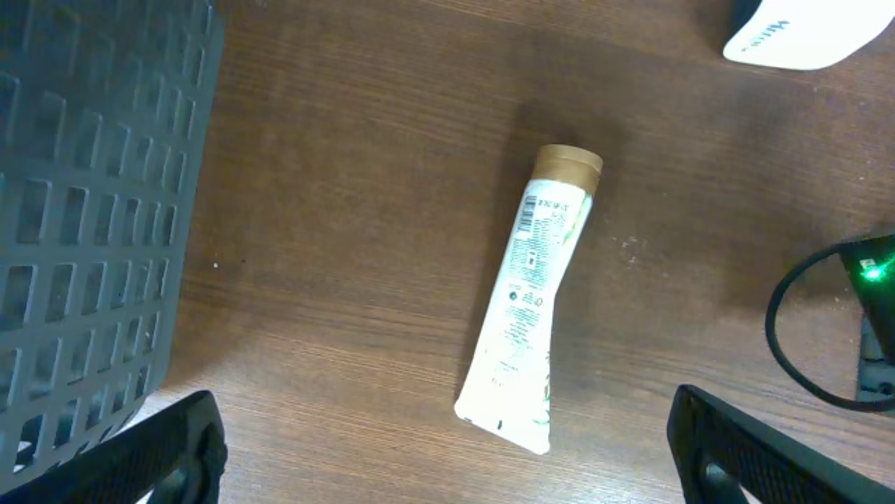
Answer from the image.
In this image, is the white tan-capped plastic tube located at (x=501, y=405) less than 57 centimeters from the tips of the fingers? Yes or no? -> Yes
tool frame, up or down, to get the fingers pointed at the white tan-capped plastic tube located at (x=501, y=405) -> Down
